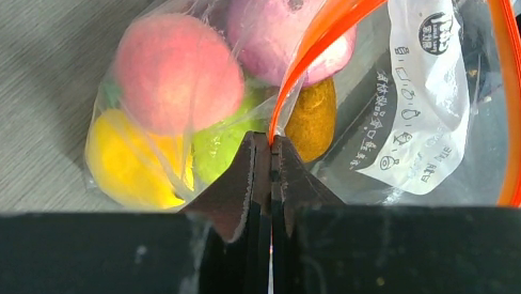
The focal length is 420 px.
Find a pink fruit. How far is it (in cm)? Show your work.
Pixel: (175, 72)
Endpoints: (161, 15), (193, 129)
Apparent span = √((193 - 161)² + (129 - 15)²) = 118 px
True span ≈ 6.6 cm
Distance from the camera = focal length × true span / apparent span = 420 × 6.6 / 118 = 23.5 cm
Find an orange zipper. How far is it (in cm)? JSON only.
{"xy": [364, 6], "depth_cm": 12.8}
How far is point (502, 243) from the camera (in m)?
0.03
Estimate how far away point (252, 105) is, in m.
0.24
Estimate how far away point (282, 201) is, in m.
0.09
